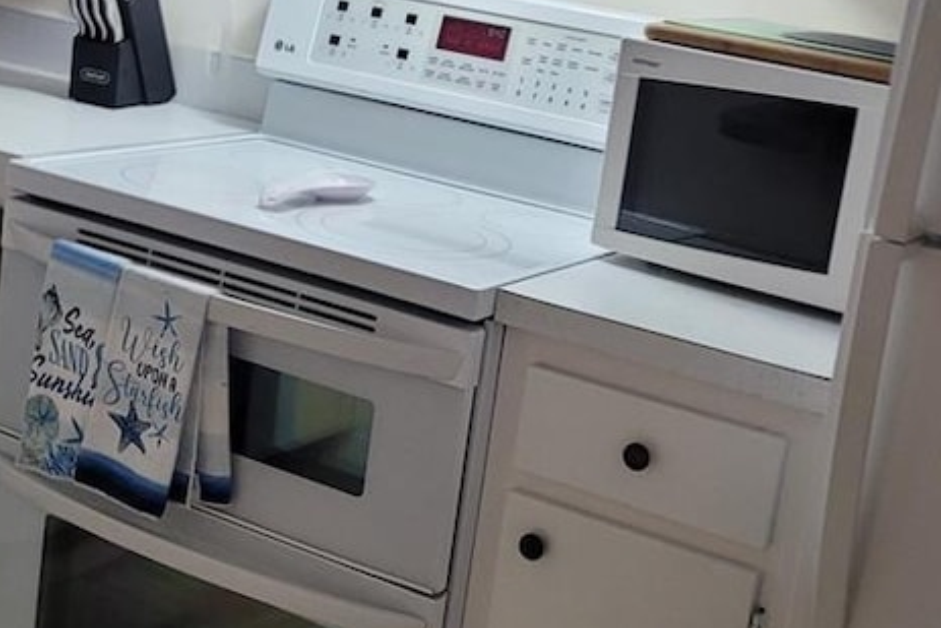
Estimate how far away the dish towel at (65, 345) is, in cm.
228.3
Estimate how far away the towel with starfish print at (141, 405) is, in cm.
220.7
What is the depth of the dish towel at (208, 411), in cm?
217.2
